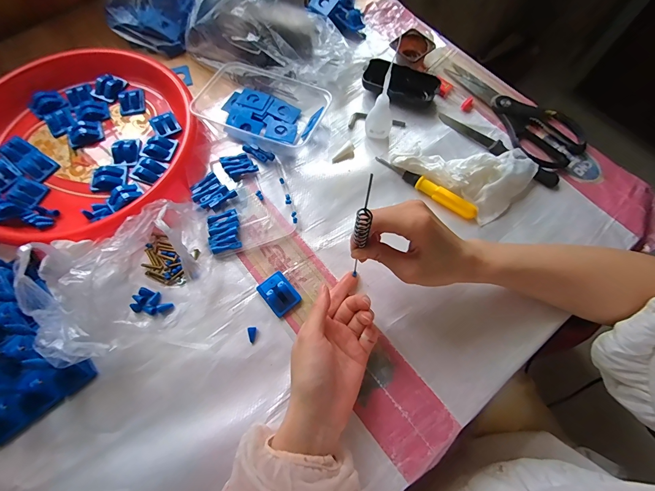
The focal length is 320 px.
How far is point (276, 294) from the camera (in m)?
0.351
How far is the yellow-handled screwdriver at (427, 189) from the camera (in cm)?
41.2
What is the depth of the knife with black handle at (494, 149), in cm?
44.1
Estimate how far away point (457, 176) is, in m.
0.391
